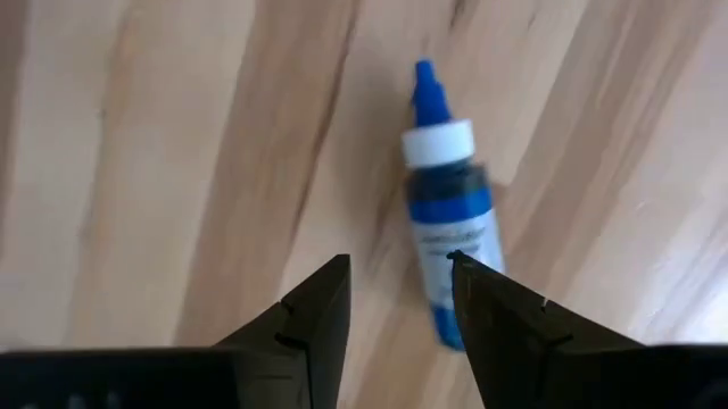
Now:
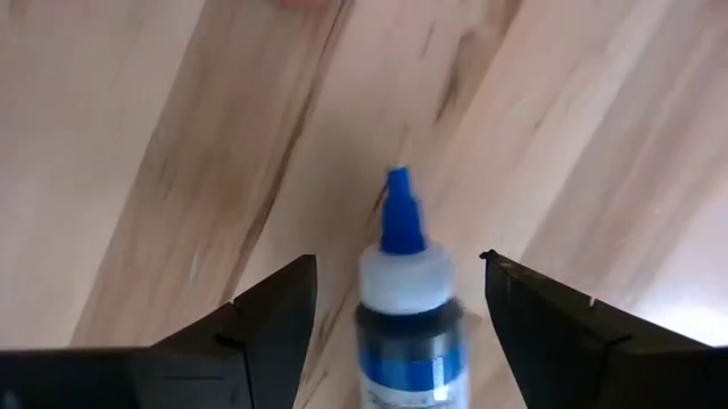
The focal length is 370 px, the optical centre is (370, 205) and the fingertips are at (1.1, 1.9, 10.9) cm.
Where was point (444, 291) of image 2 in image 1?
[469, 144]
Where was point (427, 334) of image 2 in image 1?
[459, 176]
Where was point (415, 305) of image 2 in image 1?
[448, 156]
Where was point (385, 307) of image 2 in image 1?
[425, 162]
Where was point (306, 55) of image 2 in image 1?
out of view
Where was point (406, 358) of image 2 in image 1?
[444, 197]
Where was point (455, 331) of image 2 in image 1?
[482, 179]
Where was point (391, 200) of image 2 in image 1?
[420, 85]
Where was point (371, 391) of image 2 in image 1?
[421, 237]
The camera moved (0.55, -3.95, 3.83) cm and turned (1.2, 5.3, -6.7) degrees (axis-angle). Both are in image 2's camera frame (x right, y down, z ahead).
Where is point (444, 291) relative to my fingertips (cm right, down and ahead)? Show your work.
Match in image 1: (469, 144)
Lens distortion: small
Without the rotation = (469, 144) rotated by (-1.2, -5.3, 6.7) degrees = (439, 163)
Shift in y = 163 - 291 = -128 px
Pixels from centre = 163 - 205 = -42 px
Depth = (focal length * move down - pixels from centre * move ahead) / shift = (370 * (-3.95) - (-42) * 3.83) / (-128) = (-1461.5 - (-160.86)) / (-128) = -1300.64 / (-128) = 10.2 cm
Right of the camera = (x - centre x) * depth / focal length = (444 - 370) * 10.2 / 370 = 2.0 cm
Down from the camera = (y - centre y) * depth / focal length = (291 - 205) * 10.2 / 370 = 2.4 cm
From the fingertips = (right, down, depth) - fingertips = (2.0, 2.4, 10.2) - (1.1, 1.9, 10.9) = (0.9, 0.5, -0.7) cm
Would the fingertips close on that exact spot? yes
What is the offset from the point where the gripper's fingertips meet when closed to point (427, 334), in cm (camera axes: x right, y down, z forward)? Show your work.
Match in image 1: (459, 176)
Lens distortion: small
Without the rotation = (459, 176) rotated by (-1.2, -5.3, 6.7) degrees = (426, 193)
Shift in y = 193 - 334 = -141 px
Pixels from centre = 193 - 205 = -12 px
Depth = (focal length * move down - pixels from centre * move ahead) / shift = (370 * (-3.95) - (-12) * 3.83) / (-141) = (-1461.5 - (-45.96)) / (-141) = -1415.54 / (-141) = 10.0 cm
Right of the camera = (x - centre x) * depth / focal length = (427 - 370) * 10.0 / 370 = 1.5 cm
Down from the camera = (y - centre y) * depth / focal length = (334 - 205) * 10.0 / 370 = 3.5 cm
From the fingertips = (right, down, depth) - fingertips = (1.5, 3.5, 10.0) - (1.1, 1.9, 10.9) = (0.4, 1.6, -0.9) cm
Would the fingertips close on that exact spot? maybe
